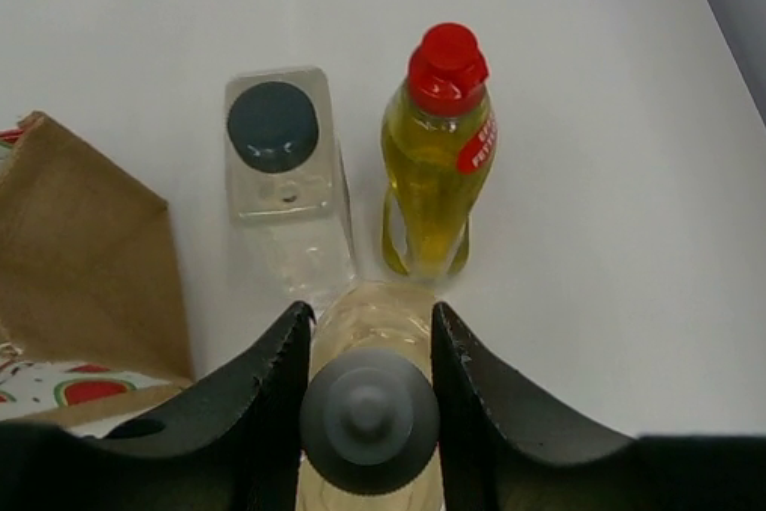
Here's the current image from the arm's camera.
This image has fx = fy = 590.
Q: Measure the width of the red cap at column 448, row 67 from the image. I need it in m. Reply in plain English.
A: To grasp the red cap at column 448, row 67, the gripper must open about 0.028 m.
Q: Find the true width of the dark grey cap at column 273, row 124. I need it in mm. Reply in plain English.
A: The dark grey cap at column 273, row 124 has a width of 35 mm.
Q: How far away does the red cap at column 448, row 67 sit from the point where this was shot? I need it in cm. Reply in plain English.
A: The camera is separated from the red cap at column 448, row 67 by 20.8 cm.
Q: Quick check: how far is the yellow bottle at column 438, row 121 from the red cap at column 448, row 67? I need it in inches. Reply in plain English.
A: From the yellow bottle at column 438, row 121 to the red cap at column 448, row 67 it is 1.0 in.
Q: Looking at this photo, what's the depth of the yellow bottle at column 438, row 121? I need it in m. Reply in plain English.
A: The estimated depth of the yellow bottle at column 438, row 121 from the camera is 0.230 m.
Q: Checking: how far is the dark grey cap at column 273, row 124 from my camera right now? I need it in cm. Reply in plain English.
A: From where the picture was taken, the dark grey cap at column 273, row 124 is about 22.8 cm away.
